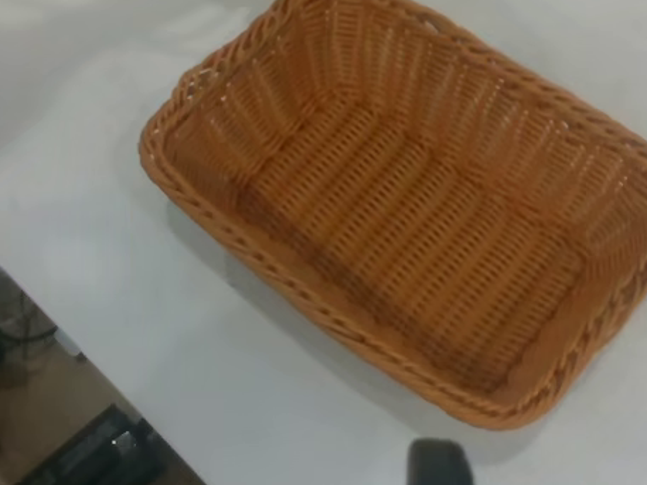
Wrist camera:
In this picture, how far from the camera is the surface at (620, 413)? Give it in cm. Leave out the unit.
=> 53.8
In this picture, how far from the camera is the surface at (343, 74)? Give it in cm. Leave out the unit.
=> 62.7
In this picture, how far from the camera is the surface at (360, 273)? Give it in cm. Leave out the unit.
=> 57.9
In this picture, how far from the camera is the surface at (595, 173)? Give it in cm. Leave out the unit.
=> 53.8
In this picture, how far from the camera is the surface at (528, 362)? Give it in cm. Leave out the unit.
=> 51.8
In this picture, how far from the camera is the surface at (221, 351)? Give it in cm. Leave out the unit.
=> 57.1
